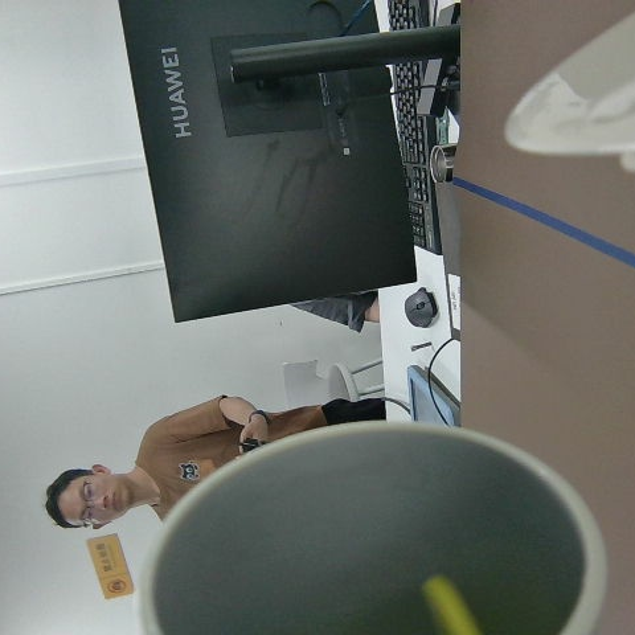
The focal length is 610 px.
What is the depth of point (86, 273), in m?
2.547
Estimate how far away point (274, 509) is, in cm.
16.7
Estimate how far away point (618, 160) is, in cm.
43.7
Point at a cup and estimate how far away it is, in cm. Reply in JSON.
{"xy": [367, 529], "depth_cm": 17.5}
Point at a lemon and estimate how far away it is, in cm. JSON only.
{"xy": [450, 610], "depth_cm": 17.5}
